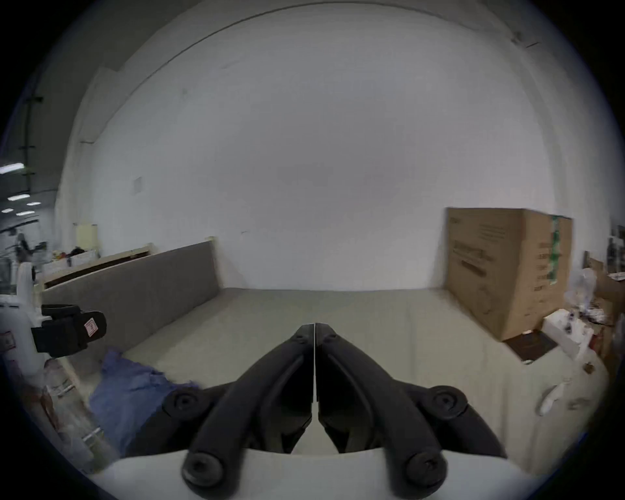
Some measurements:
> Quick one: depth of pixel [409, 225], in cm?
Roughly 96.0 centimetres.
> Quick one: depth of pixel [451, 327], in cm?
Roughly 57.7 centimetres.
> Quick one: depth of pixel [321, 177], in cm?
Roughly 100.0 centimetres.
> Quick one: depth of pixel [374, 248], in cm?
Roughly 102.2 centimetres.
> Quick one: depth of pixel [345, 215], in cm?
Roughly 101.9 centimetres.
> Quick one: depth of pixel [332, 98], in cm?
Roughly 88.3 centimetres.
